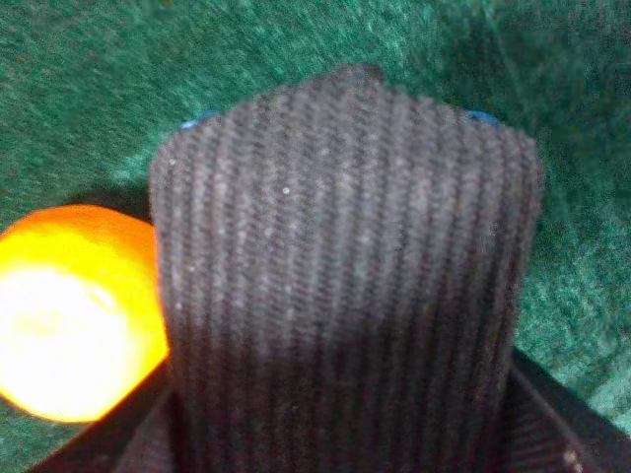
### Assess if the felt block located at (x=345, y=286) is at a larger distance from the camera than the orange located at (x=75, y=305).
No

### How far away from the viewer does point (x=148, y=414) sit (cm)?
Maybe 9.3 centimeters.

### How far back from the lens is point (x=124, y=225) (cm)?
20.4 centimeters, roughly.

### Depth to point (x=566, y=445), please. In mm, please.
The depth is 82 millimeters.

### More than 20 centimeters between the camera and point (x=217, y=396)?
No

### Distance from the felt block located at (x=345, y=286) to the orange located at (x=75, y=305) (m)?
Around 0.132 meters.

